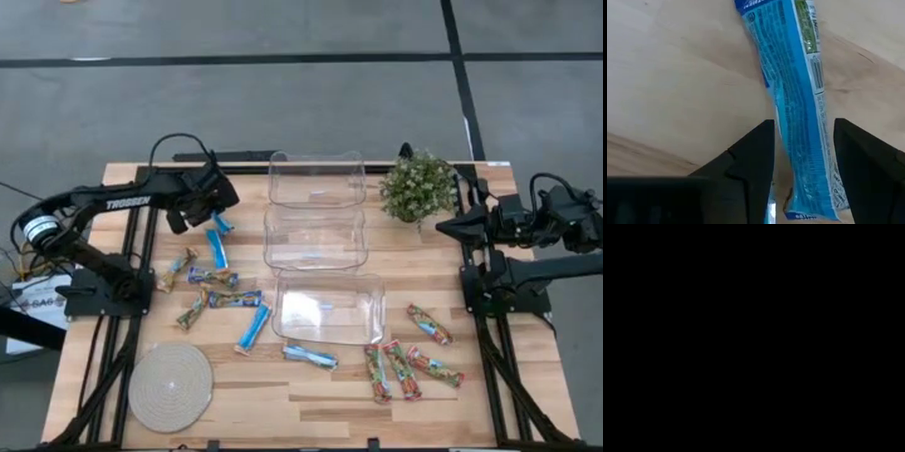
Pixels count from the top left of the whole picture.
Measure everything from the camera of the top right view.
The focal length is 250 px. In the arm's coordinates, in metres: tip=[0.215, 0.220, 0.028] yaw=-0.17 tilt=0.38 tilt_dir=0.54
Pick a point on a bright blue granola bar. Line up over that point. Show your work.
Bright blue granola bar: at (793, 85)
Where the gripper would land: (793, 122)
Gap right in the picture ≈ 0.000 m
Gap up in the picture ≈ 0.018 m
Picture right, in the arm's axes = (cos(yaw), sin(yaw)) = (cos(-0.17), sin(-0.17)) = (0.986, -0.169)
Picture up, in the arm's axes = (-sin(yaw), cos(yaw)) = (0.169, 0.986)
Move = gap right × picture right + gap up × picture up = 0.000 × (0.986, -0.169) + 0.018 × (0.169, 0.986) = (0.003, 0.018) m
Target = tip + move = (0.215, 0.220) + (0.003, 0.018) = (0.218, 0.238) m
Length of the move = √(0.003² + 0.018²) = 0.018 m
Already lined up (within 0.02 m)? 0.018 < 0.02, so yes
